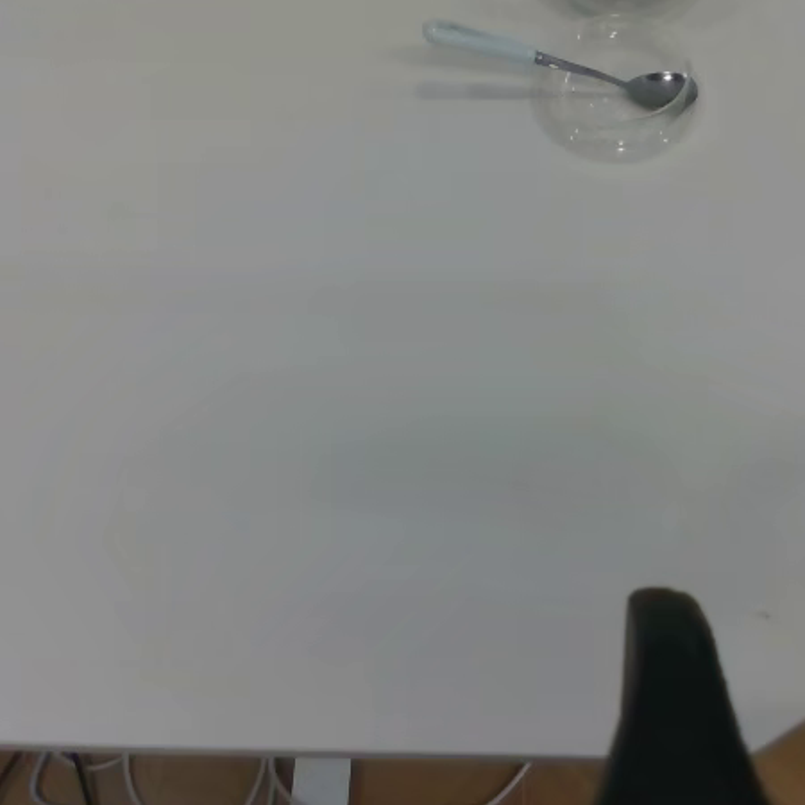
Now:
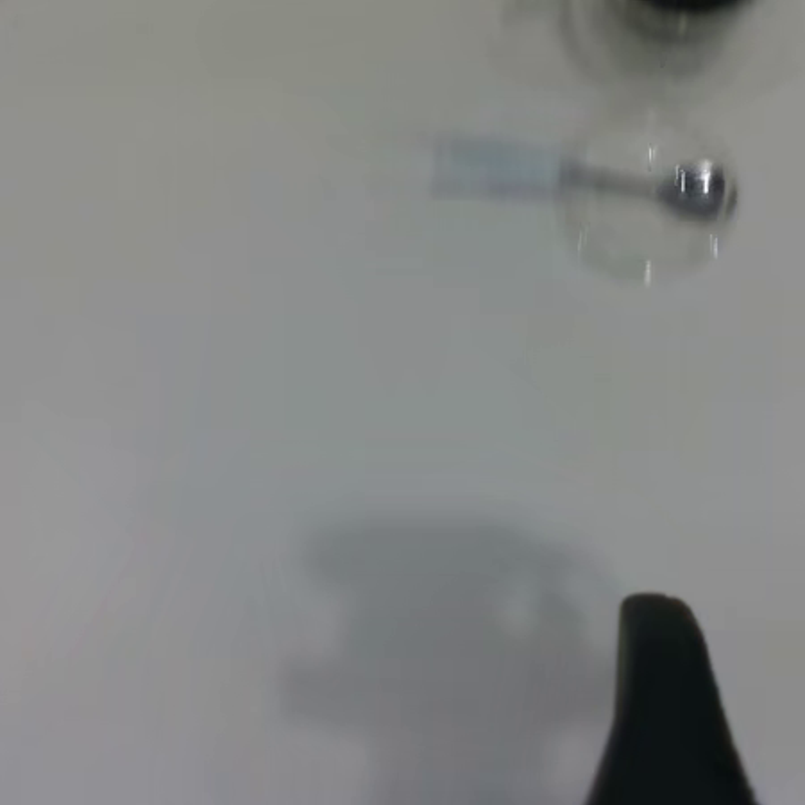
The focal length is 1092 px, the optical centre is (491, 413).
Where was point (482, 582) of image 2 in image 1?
[464, 412]
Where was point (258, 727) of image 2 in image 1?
[225, 549]
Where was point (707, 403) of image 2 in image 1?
[681, 257]
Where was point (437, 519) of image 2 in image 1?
[419, 357]
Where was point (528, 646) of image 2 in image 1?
[511, 469]
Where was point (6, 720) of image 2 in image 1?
out of view
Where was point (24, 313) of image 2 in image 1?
[21, 186]
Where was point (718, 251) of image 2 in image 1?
[682, 137]
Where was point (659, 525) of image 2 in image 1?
[640, 359]
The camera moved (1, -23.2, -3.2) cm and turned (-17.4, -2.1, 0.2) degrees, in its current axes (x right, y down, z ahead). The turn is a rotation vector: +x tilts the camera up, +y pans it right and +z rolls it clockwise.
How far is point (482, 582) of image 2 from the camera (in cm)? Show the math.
Same point in image 1: (464, 412)
Lens distortion: small
With the camera's turn undone = (464, 412) rotated by (17.4, 2.1, -0.2) degrees = (503, 70)
Parallax in y = 70 - 582 = -512 px
Pixels from centre = 70 - 413 = -343 px
Depth = (focal length * move down - pixels from centre * move ahead) / parallax = (1092 * (-23.2) - (-343) * (-3.2)) / (-512) = (-25334.4 - 1097.6) / (-512) = -26432 / (-512) = 51.6 cm
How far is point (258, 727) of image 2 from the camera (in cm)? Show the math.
Same point in image 1: (225, 549)
Lens distortion: small
With the camera's turn undone = (225, 549) rotated by (17.4, 2.1, -0.2) degrees = (265, 216)
Parallax in y = 216 - 727 = -511 px
Pixels from centre = 216 - 413 = -197 px
Depth = (focal length * move down - pixels from centre * move ahead) / parallax = (1092 * (-23.2) - (-197) * (-3.2)) / (-511) = (-25334.4 - 630.4) / (-511) = -25964.8 / (-511) = 50.8 cm
